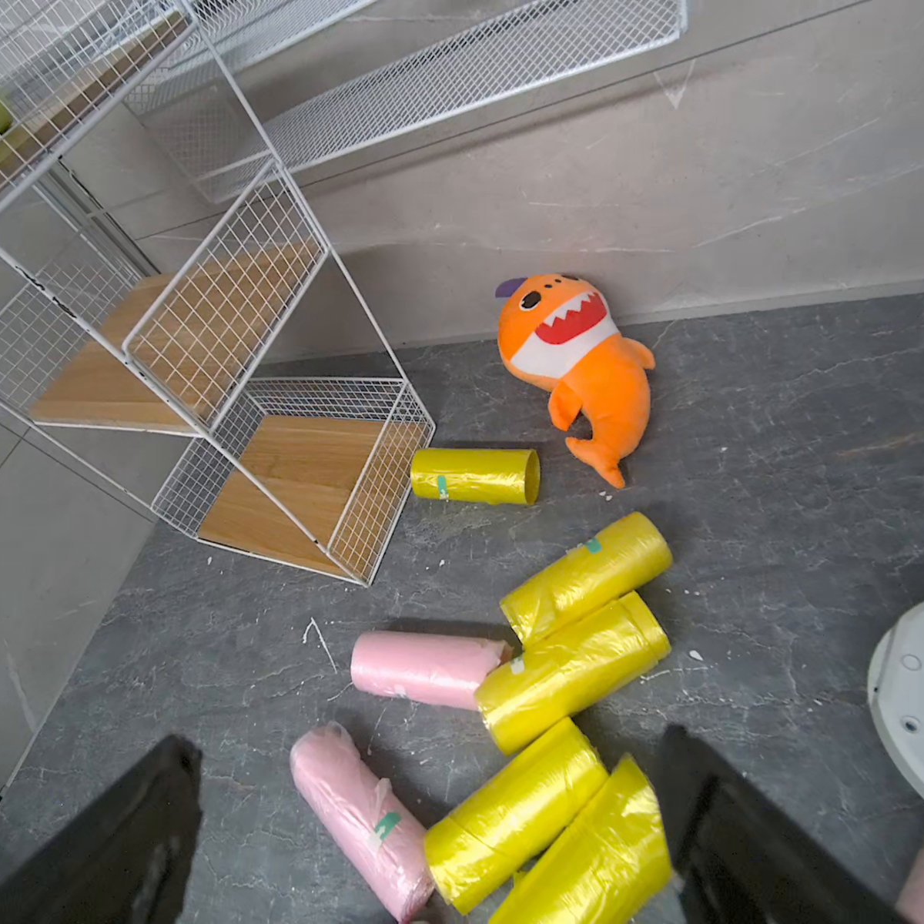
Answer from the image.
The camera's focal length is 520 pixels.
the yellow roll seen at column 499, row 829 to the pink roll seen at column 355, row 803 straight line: 0.11 metres.
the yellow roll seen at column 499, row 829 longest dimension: 0.13 metres.
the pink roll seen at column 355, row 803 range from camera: 0.39 metres.
